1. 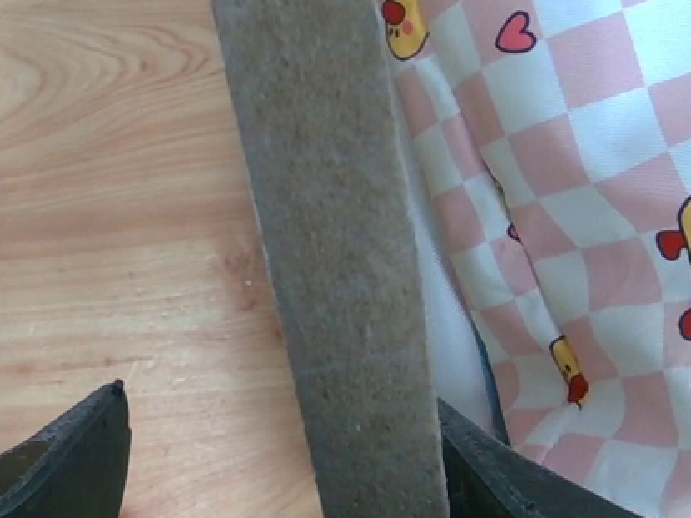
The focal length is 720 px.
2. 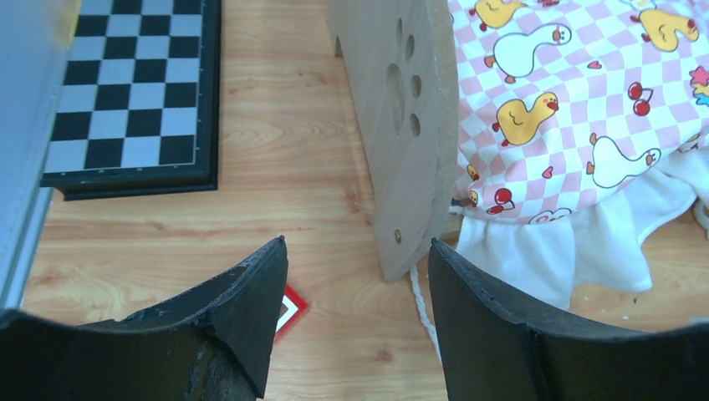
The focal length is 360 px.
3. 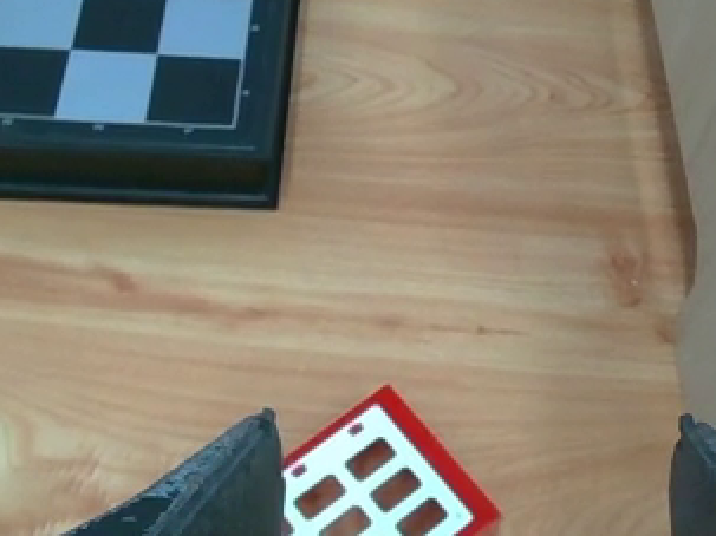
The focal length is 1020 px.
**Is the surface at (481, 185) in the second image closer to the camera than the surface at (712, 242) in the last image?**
yep

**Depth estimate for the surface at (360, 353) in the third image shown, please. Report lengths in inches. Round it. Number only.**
16

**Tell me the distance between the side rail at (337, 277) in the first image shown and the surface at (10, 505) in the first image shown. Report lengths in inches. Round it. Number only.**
2

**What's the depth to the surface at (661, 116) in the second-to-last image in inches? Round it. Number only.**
10

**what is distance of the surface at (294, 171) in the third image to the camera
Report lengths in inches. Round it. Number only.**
18

